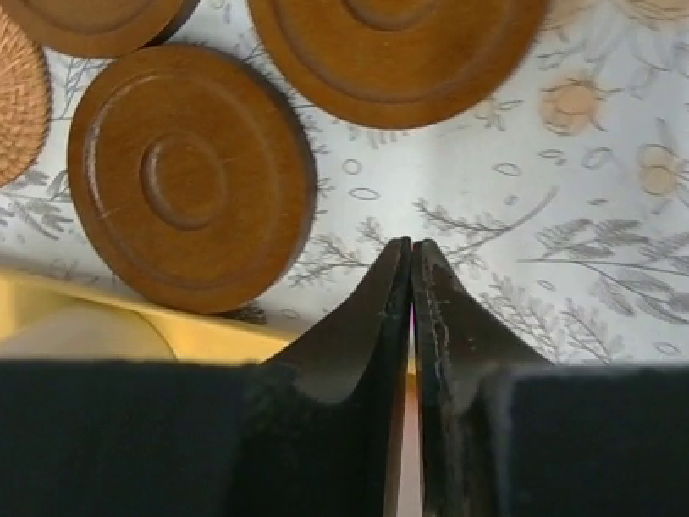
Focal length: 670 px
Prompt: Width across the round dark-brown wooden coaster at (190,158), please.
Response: 107 mm

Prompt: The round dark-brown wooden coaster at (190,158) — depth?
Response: 264 mm

